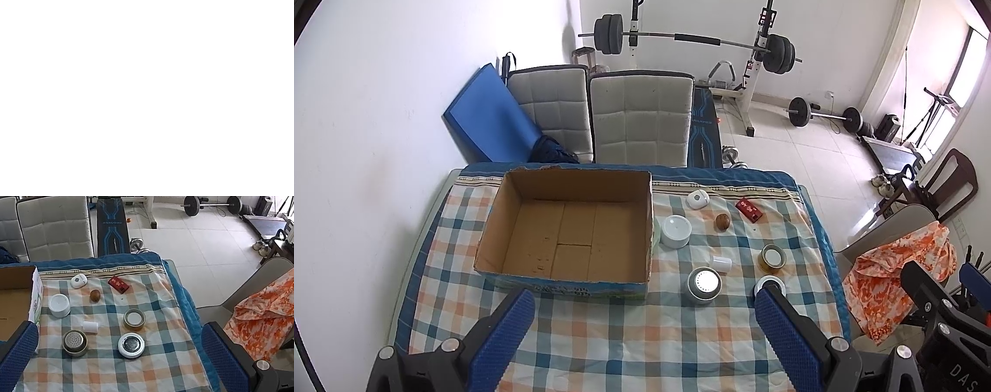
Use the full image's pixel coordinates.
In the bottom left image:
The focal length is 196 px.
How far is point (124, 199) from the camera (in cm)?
229.2
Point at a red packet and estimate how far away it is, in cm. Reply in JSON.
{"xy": [118, 285], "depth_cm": 64.6}
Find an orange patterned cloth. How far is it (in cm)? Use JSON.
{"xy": [277, 314], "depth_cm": 60.9}
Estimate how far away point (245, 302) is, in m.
0.799
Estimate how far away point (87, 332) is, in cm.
53.6
